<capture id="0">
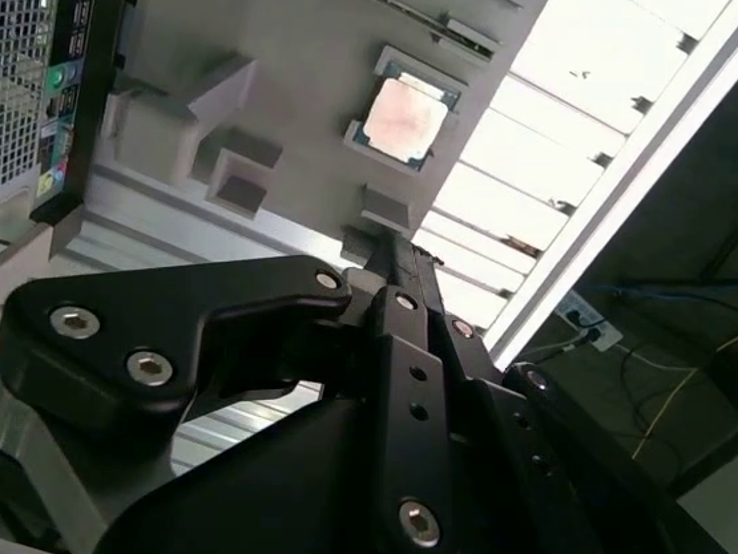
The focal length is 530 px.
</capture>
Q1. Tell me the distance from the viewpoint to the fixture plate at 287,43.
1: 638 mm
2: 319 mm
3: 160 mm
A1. 2

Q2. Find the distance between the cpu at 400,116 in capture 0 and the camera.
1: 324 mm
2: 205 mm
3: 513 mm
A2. 1

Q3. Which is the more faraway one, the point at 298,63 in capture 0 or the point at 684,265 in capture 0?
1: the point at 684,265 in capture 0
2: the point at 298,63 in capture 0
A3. 1

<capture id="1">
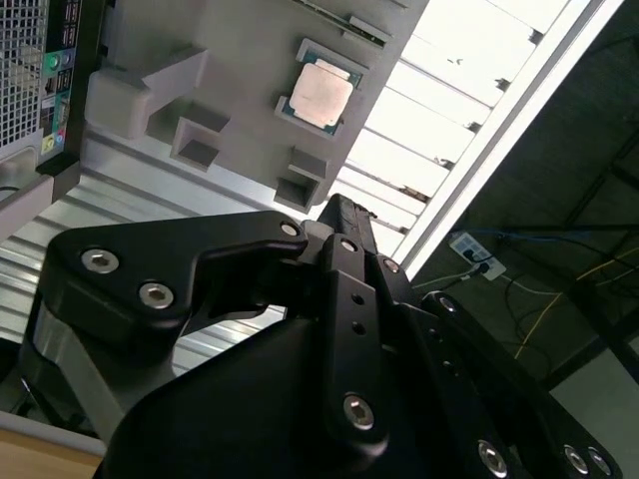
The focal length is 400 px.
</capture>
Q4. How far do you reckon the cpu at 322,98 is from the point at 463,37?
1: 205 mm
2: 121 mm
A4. 2

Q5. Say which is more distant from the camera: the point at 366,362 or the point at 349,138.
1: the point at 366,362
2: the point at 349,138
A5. 2

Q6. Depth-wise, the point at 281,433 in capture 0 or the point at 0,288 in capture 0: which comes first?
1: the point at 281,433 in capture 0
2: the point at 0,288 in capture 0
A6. 1

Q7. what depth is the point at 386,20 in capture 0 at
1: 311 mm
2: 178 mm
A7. 1

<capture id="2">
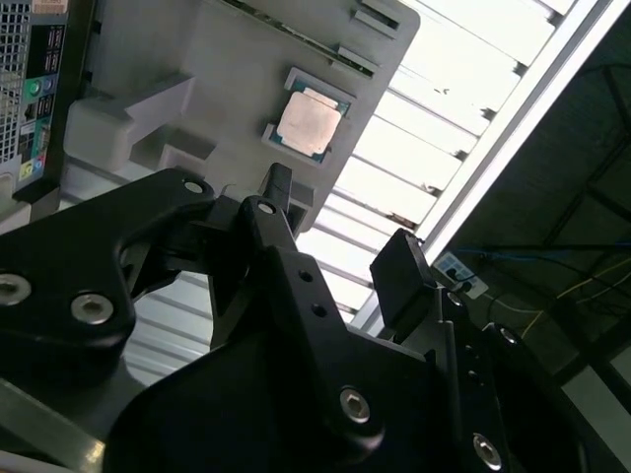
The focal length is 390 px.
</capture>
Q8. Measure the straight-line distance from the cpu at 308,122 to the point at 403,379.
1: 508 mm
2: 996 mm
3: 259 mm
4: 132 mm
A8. 3

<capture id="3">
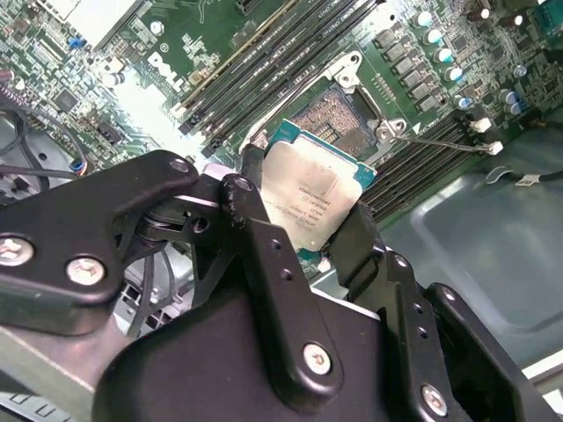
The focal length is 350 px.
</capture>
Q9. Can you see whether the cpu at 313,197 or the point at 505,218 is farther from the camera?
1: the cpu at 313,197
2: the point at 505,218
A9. 2

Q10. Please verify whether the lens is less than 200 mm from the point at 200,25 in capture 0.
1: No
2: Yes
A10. 1

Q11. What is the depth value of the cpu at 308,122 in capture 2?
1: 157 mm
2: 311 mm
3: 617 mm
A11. 2

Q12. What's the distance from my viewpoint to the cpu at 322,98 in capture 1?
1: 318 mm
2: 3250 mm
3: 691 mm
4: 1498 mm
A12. 1

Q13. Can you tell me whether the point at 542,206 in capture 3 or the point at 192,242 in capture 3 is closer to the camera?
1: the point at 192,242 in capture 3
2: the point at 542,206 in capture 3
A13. 1

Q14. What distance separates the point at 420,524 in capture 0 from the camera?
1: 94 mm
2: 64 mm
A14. 2

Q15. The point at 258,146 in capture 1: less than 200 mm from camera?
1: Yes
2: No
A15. 2

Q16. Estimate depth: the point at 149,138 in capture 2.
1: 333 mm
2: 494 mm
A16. 1

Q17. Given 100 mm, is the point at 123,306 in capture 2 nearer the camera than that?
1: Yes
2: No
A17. 1

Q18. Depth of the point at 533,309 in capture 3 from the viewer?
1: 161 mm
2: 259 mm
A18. 1

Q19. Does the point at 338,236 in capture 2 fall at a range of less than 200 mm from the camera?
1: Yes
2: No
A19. 2

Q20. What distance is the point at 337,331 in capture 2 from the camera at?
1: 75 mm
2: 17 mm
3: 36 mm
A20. 1

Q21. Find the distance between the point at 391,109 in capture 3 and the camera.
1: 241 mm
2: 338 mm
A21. 1

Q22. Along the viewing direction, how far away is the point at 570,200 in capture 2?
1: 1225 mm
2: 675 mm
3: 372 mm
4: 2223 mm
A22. 1

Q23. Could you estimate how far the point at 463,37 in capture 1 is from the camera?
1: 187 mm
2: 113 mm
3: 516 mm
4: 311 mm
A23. 4

